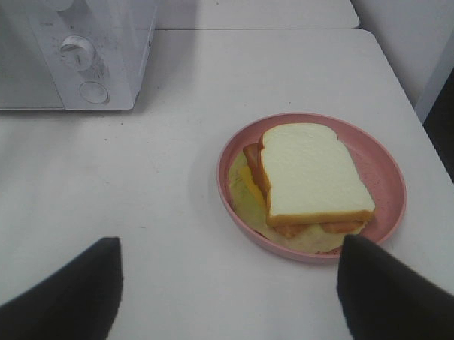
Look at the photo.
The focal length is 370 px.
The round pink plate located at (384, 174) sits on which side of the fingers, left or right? right
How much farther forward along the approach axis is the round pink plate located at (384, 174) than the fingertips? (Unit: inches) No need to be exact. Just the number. 12
